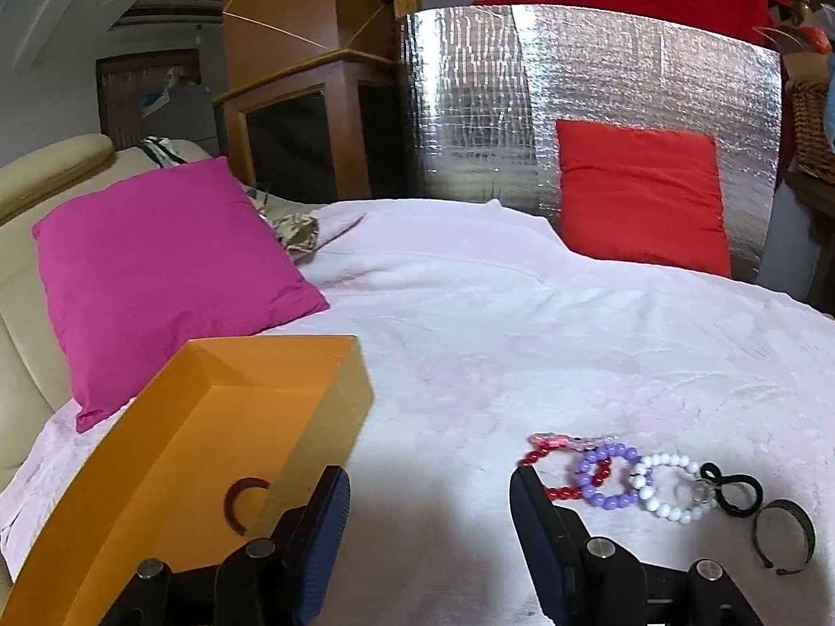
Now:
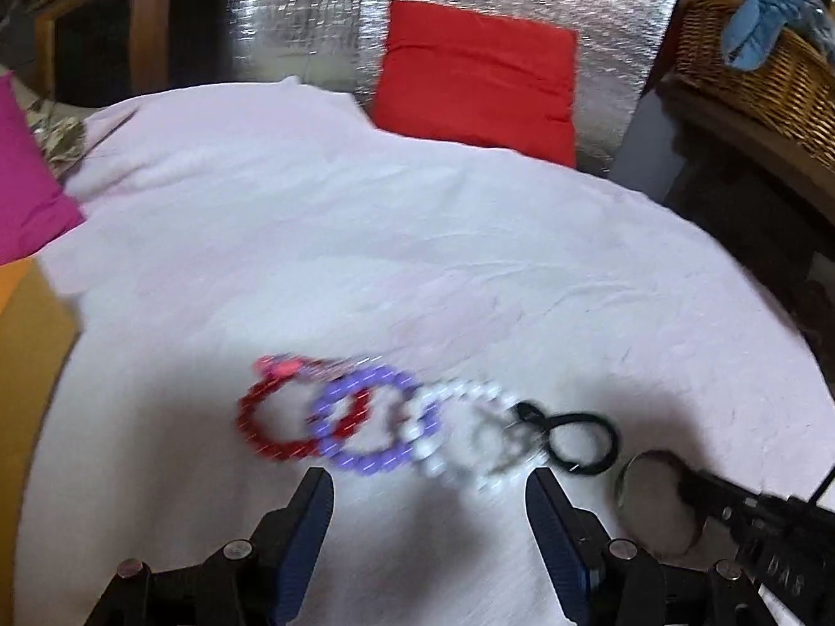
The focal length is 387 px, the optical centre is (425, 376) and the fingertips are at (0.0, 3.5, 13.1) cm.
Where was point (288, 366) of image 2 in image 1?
[557, 441]
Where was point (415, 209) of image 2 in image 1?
[619, 330]
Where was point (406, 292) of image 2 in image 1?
[626, 395]
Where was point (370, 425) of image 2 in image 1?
[610, 480]
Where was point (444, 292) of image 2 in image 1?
[650, 395]
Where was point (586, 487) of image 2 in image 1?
[738, 524]
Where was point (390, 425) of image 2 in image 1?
[622, 480]
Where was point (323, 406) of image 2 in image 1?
[584, 465]
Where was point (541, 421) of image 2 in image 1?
[714, 480]
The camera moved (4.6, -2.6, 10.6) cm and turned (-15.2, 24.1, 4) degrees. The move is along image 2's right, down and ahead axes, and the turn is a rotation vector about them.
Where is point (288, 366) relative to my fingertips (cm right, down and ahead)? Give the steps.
In image 1: (557, 441)
Lens distortion: too large to triangulate
Depth ~ 18.9 cm
Right of the camera ~ -7.0 cm
Down from the camera ~ -0.5 cm
Offset = (right, down, depth) - fingertips = (-7.0, -0.5, 18.9) - (0.0, 3.5, 13.1) = (-7.0, -4.0, 5.8) cm
Between the fingers? no
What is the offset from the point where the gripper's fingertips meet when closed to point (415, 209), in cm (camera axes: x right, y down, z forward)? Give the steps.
In image 1: (619, 330)
Lens distortion: too large to triangulate
Depth ~ 31.8 cm
Right of the camera ~ -0.9 cm
Down from the camera ~ -14.7 cm
Offset = (right, down, depth) - fingertips = (-0.9, -14.7, 31.8) - (0.0, 3.5, 13.1) = (-0.9, -18.2, 18.7) cm
Between the fingers? no
